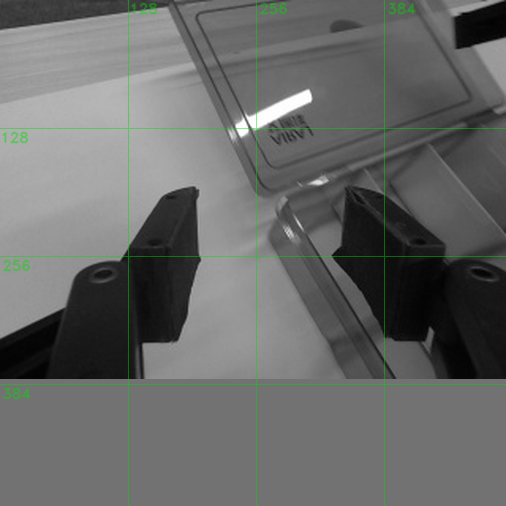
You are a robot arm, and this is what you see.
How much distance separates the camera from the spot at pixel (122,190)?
18.8 cm
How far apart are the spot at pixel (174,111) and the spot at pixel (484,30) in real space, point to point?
21.0 cm
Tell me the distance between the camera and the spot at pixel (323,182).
18.8 cm
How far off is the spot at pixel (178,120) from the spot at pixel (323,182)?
10.1 cm
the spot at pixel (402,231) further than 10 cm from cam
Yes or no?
no
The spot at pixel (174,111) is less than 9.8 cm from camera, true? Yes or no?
no
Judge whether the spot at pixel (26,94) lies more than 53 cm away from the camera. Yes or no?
no
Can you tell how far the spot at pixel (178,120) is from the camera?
22.0 cm
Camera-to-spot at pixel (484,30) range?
22.7 cm
